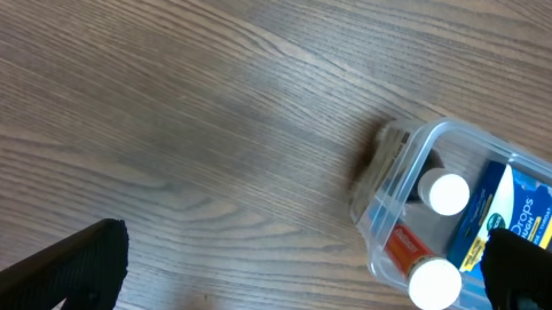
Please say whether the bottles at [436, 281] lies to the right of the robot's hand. yes
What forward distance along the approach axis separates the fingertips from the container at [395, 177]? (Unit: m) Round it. about 0.17 metres
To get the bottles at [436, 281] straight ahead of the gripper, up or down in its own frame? down
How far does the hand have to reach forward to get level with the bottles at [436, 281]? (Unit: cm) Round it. about 9 centimetres
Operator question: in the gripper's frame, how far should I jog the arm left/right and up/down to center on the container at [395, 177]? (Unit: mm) 74 millimetres to the right, 108 millimetres down
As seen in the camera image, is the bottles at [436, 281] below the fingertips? yes
